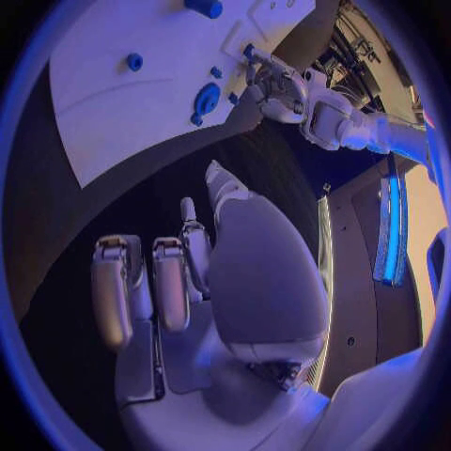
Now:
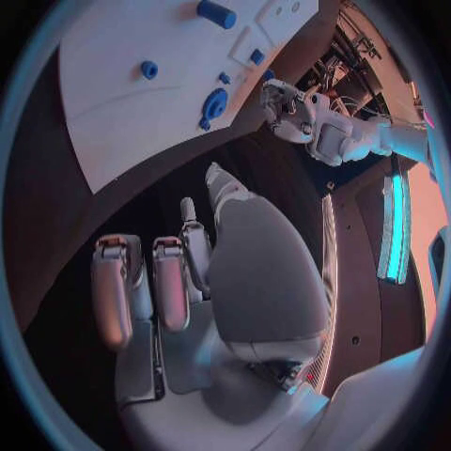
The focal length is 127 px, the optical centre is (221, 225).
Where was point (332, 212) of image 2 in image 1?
[328, 214]
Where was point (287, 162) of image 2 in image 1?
[284, 163]
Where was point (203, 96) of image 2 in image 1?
[194, 90]
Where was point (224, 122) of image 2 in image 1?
[217, 119]
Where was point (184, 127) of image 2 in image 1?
[175, 122]
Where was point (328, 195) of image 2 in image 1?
[324, 197]
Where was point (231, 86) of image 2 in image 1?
[223, 81]
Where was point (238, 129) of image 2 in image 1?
[232, 127]
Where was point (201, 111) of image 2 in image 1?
[193, 106]
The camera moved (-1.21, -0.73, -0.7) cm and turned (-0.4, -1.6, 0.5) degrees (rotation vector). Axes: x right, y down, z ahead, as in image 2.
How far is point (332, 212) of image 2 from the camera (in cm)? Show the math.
In image 1: (328, 214)
Lens distortion: too large to triangulate
Depth by eye ~ 174.5 cm
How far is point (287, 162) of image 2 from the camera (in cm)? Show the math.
In image 1: (284, 163)
Lens distortion: too large to triangulate
Depth by eye ~ 164.9 cm
